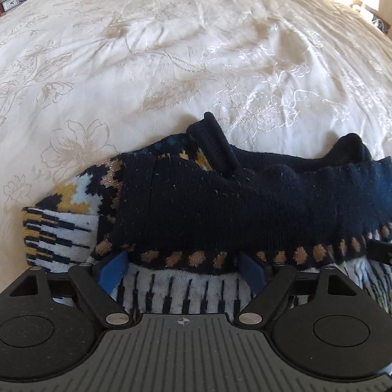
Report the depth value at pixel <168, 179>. approx. 14.3 cm
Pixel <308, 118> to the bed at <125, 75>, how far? approx. 19.3 cm
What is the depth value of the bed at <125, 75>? approx. 19.9 cm
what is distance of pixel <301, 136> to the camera approx. 19.5 cm
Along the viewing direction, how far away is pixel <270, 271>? approx. 9.7 cm
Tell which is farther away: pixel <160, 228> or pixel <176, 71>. pixel <176, 71>
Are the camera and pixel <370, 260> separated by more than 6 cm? yes
